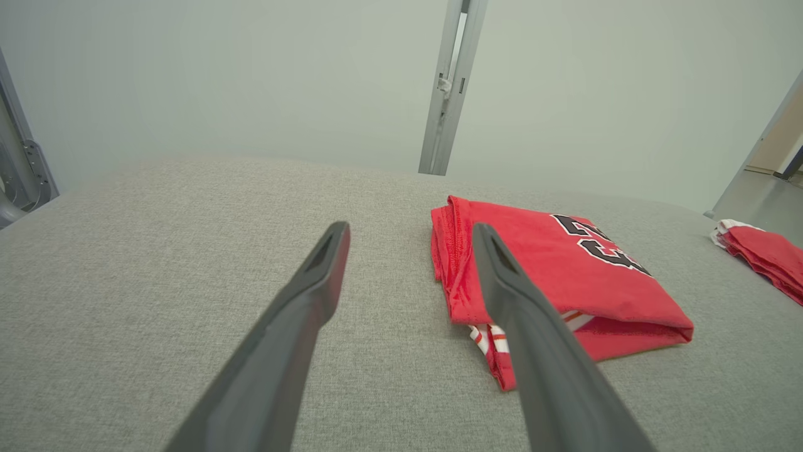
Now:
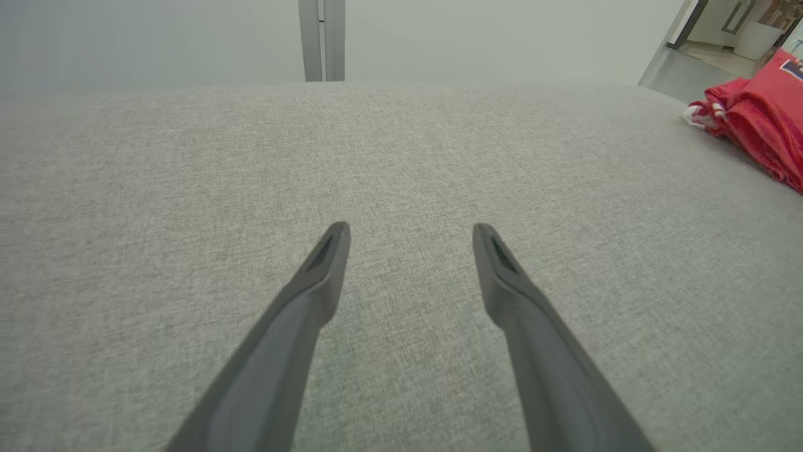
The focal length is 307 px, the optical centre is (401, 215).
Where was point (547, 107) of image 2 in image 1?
[589, 213]
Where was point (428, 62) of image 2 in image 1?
[511, 168]
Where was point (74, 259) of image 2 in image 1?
hidden
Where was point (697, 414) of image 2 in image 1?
[618, 368]
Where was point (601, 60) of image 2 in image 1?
[671, 183]
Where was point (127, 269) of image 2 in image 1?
[364, 245]
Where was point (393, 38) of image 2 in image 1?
[486, 149]
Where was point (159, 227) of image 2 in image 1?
[373, 232]
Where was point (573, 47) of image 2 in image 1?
[642, 170]
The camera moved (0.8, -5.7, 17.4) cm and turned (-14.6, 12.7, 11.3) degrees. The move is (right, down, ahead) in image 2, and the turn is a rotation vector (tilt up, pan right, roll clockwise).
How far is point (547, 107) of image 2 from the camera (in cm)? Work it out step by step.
Match in image 1: (589, 213)
Lens distortion: small
Without the rotation = (589, 213) rotated by (14.6, -12.7, -11.3) degrees = (501, 108)
Disparity in x = 501 − 547 = -46 px
Pixels from centre = 501 − 401 = 100 px
Depth = (focal length × move right − pixels from centre × move ahead) / disparity = (307 × 0.8 − 100 × 17.4) / (-46) = (245.6 − 1740) / (-46) = -1494.4 / (-46) = 32.5 cm
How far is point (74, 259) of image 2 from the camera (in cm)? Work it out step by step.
Match in image 1: hidden, so can't triangulate
Estimated depth ≈ 12.4 cm
